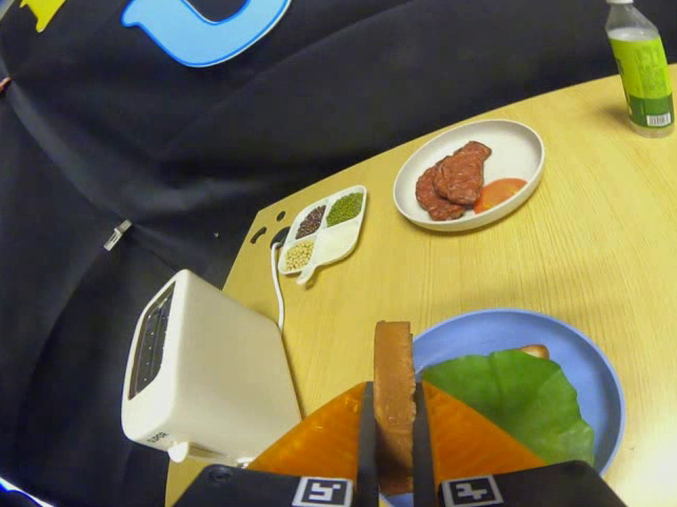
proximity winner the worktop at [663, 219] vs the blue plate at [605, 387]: The blue plate.
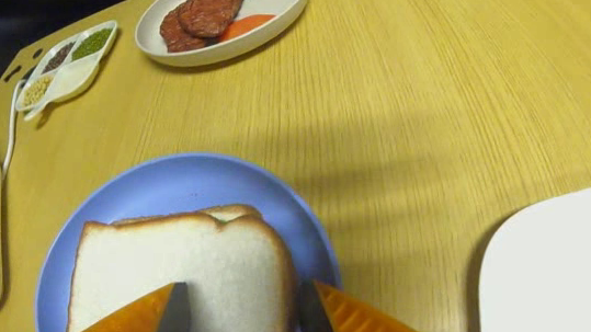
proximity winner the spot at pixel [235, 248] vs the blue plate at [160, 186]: The spot at pixel [235, 248].
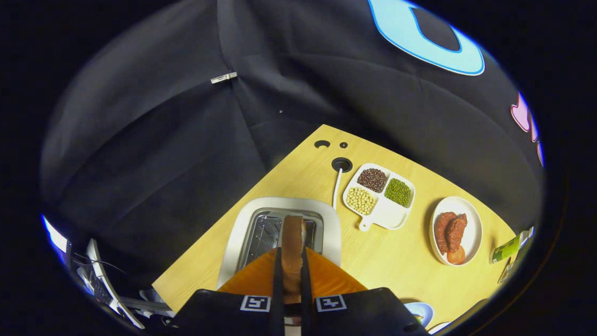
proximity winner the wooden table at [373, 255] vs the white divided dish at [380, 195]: The wooden table.
